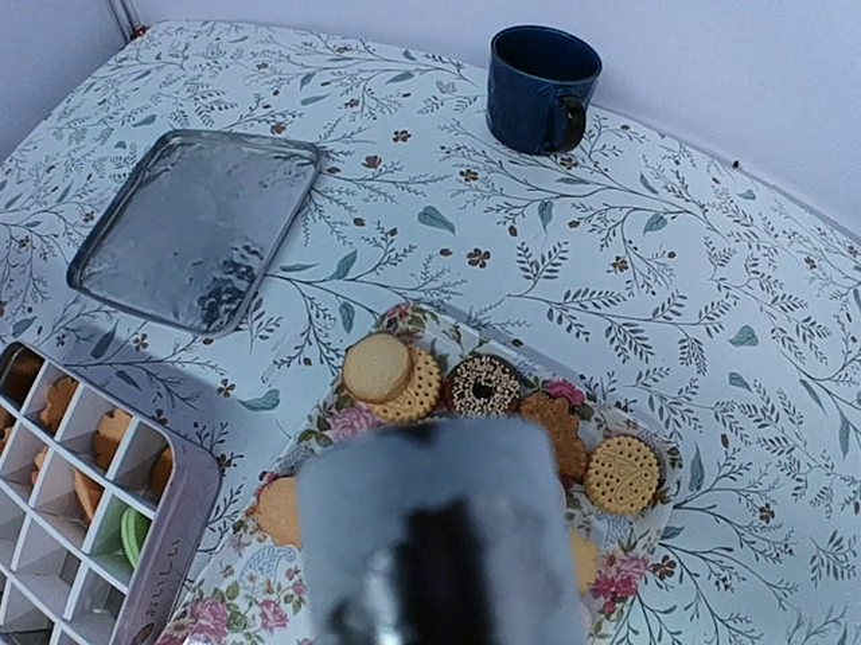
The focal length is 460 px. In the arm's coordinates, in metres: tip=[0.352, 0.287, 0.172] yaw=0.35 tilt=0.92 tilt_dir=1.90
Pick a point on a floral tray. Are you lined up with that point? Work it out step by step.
Floral tray: at (246, 598)
Going straight down, the gripper lands at: (432, 546)
Offset right in the picture: about -0.106 m
Offset up in the picture: about -0.037 m
Picture right, in the arm's axes = (cos(yaw), sin(yaw)) = (cos(0.35), sin(0.35)) = (0.939, 0.343)
Picture up, in the arm's axes = (-sin(yaw), cos(yaw)) = (-0.343, 0.939)
Move = offset right * picture right + offset up * picture up = -0.106 * (0.939, 0.343) + (-0.037) * (-0.343, 0.939) = (-0.087, -0.071) m
Goal = tip + move = (0.352, 0.287) + (-0.087, -0.071) = (0.265, 0.216) m
Length of the move = sqrt((-0.087)^2 + (-0.071)^2) = 0.112 m
Lined up (within 0.02 m)? 0.112 >= 0.02, so no
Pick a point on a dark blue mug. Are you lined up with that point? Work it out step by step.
Dark blue mug: at (545, 97)
Going straight down, the gripper lands at: (432, 546)
Offset right in the picture: about 0.089 m
Offset up in the picture: about 0.290 m
Picture right, in the arm's axes = (cos(yaw), sin(yaw)) = (cos(0.35), sin(0.35)) = (0.939, 0.343)
Picture up, in the arm's axes = (-sin(yaw), cos(yaw)) = (-0.343, 0.939)
Move = offset right * picture right + offset up * picture up = 0.089 * (0.939, 0.343) + 0.290 * (-0.343, 0.939) = (-0.016, 0.303) m
Goal = tip + move = (0.352, 0.287) + (-0.016, 0.303) = (0.336, 0.590) m
Length of the move = sqrt((-0.016)^2 + 0.303^2) = 0.303 m
Lined up (within 0.02 m)? 0.303 >= 0.02, so no
